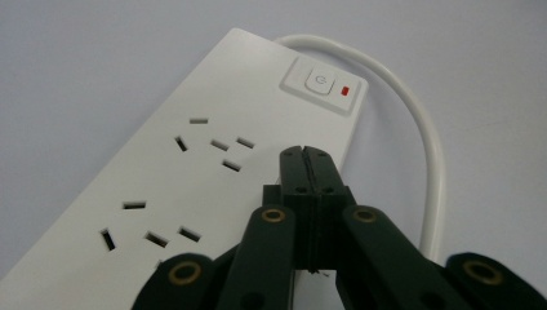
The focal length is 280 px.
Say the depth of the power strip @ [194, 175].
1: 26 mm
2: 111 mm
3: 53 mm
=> 2: 111 mm
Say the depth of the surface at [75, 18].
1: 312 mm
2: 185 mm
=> 2: 185 mm
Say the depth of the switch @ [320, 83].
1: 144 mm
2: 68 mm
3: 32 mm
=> 1: 144 mm
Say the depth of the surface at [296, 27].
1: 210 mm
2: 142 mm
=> 1: 210 mm
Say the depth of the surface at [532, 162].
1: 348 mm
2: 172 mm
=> 2: 172 mm
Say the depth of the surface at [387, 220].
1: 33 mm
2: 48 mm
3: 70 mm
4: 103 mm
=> 3: 70 mm
